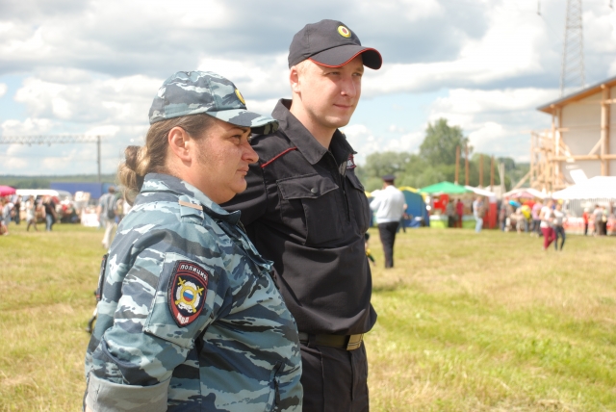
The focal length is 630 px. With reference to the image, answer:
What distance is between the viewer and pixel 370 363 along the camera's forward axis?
592 cm

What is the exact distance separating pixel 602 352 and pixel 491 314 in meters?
2.10

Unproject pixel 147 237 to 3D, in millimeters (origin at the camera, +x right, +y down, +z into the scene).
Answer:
(-418, 82, 1649)

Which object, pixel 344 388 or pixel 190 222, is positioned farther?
pixel 344 388

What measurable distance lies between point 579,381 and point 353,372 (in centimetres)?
396

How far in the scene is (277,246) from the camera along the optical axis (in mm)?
2639

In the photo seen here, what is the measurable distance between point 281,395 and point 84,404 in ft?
1.86

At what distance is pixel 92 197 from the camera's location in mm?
54062

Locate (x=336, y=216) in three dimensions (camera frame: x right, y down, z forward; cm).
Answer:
(12, 4, 272)

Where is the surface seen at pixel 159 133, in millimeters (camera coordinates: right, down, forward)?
(-451, -220, 1916)

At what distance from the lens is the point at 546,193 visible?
37.1m

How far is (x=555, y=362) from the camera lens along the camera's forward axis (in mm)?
6371

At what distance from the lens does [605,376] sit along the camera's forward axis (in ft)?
19.5

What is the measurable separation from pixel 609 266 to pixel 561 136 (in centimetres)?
2488

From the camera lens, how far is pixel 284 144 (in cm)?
273

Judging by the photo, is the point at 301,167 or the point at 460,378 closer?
the point at 301,167

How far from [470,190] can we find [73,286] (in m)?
31.4

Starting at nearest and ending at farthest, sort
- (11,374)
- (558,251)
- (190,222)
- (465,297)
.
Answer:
1. (190,222)
2. (11,374)
3. (465,297)
4. (558,251)

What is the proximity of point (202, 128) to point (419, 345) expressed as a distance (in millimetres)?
5301

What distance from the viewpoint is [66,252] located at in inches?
607

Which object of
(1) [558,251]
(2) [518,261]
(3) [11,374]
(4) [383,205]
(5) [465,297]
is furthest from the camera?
(1) [558,251]

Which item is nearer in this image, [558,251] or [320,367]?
[320,367]

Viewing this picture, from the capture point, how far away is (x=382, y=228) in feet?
43.2
